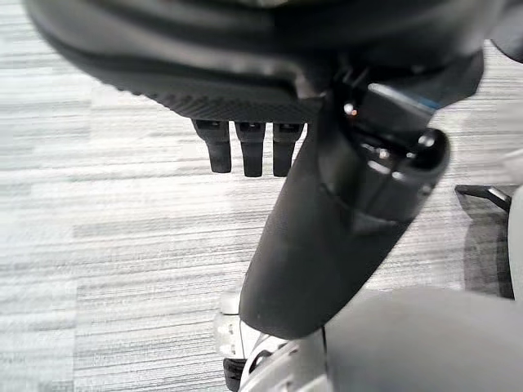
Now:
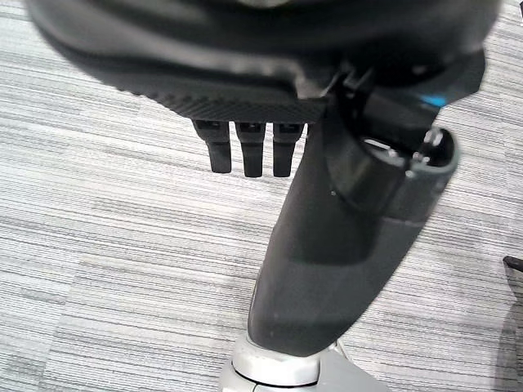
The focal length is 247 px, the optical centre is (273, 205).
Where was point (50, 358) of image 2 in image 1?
[76, 376]
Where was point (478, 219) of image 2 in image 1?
hidden
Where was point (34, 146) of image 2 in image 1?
out of view
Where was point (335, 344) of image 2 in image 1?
hidden
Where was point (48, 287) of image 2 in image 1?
[54, 316]
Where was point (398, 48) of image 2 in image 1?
on the gripper
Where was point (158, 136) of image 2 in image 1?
[117, 153]
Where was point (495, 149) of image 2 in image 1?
hidden
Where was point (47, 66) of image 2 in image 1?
out of view
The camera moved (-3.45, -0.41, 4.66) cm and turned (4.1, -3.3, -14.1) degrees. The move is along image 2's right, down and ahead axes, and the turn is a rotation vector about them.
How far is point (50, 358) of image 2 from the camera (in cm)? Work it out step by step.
Same point in image 1: (76, 376)
Lens distortion: small
Without the rotation = (76, 376) rotated by (-4.1, 3.3, 14.1) degrees = (53, 342)
Shift in y = 342 - 358 = -16 px
Pixels from centre = 342 - 205 = 137 px
Depth = (focal length × move down - pixels from centre × move ahead) / shift = (247 × (-0.41) - 137 × 4.66) / (-16) = (-101.27 - 638.42) / (-16) = -739.69 / (-16) = 46.2 cm
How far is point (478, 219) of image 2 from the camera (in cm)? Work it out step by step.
Same point in image 1: hidden, so can't triangulate
Depth ≈ 62.1 cm
